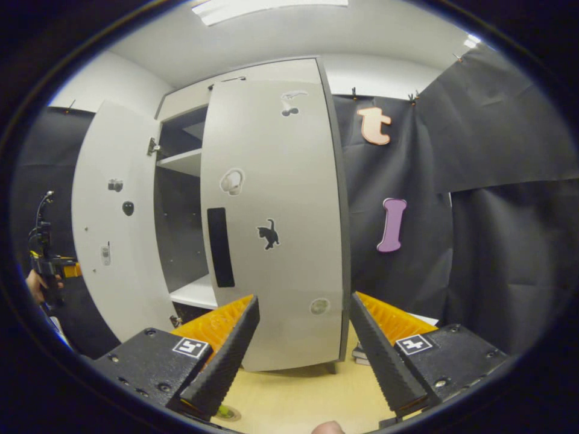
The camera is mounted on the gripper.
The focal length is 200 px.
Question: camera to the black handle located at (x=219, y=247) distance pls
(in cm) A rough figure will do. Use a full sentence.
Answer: From the lens, the black handle located at (x=219, y=247) is about 35 cm away.

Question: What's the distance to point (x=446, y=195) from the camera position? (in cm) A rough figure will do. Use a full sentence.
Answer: From the viewpoint of this photo, point (x=446, y=195) is 75 cm away.

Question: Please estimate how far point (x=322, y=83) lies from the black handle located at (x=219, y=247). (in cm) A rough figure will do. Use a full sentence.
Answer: The distance of point (x=322, y=83) from the black handle located at (x=219, y=247) is about 48 cm.

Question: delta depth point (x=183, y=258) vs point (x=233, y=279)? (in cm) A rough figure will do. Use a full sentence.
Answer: The front-to-back separation from point (x=233, y=279) back to point (x=183, y=258) is 20 cm.

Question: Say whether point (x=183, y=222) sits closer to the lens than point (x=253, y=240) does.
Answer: No.

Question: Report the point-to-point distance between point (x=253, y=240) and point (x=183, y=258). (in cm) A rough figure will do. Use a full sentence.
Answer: A straight line from point (x=253, y=240) to point (x=183, y=258) would be 36 cm long.

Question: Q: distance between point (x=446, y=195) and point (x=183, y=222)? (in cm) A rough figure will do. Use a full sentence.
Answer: The distance from point (x=446, y=195) to point (x=183, y=222) is 118 cm.

